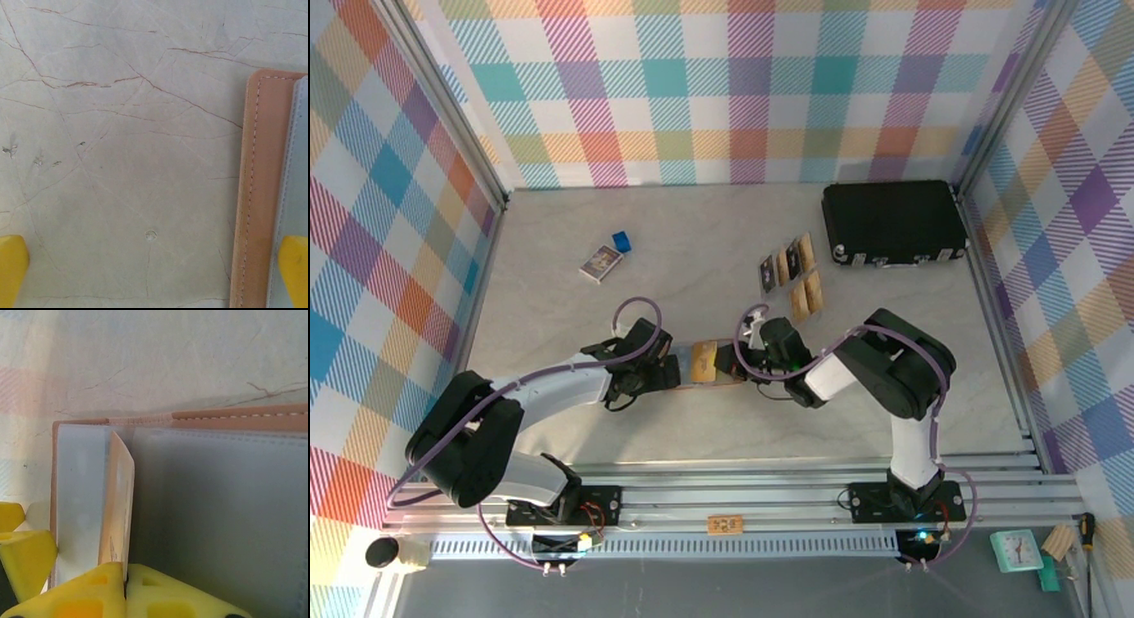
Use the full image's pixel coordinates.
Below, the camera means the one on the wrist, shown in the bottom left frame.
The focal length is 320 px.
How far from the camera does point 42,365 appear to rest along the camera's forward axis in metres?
0.23

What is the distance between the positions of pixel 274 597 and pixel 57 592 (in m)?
0.05

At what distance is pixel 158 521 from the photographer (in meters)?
0.11

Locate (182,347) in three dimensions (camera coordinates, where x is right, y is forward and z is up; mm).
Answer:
(9, 107, 38)

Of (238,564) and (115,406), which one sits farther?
(115,406)

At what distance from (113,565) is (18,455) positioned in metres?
0.22

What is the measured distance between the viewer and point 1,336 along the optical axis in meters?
0.37

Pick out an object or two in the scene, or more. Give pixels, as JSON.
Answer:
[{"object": "tan card", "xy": [118, 500]}]

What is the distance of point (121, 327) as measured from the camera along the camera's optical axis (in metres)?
0.14

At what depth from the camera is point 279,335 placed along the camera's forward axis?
7.9cm

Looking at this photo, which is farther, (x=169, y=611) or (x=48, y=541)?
(x=48, y=541)

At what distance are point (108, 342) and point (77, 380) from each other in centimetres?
3.7

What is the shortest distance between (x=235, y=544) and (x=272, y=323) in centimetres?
5.6

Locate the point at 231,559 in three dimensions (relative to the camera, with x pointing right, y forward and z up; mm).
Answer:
(20, 87, -25)

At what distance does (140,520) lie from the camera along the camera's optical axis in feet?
0.39

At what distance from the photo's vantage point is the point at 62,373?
0.638 ft

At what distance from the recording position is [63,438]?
0.531 ft
